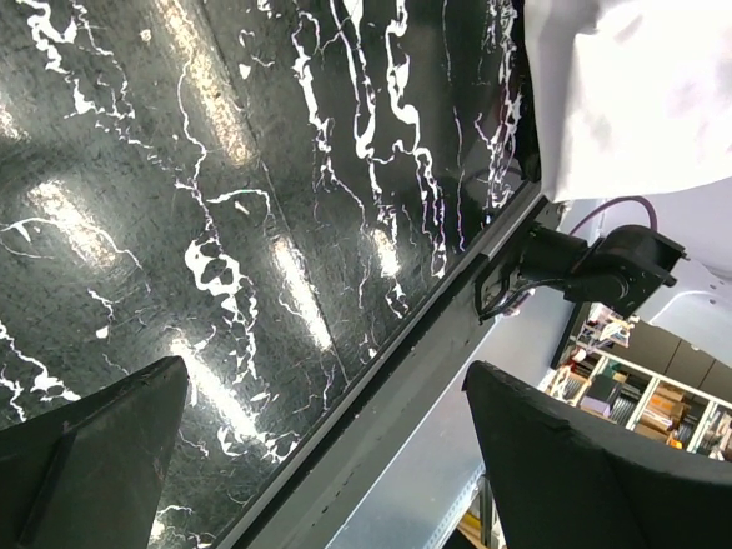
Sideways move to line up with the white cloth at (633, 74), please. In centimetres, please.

Right by 21.6 cm.

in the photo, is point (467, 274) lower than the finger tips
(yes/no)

No.

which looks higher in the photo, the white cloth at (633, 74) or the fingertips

The white cloth at (633, 74).

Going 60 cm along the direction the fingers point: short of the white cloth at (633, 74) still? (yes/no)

No.

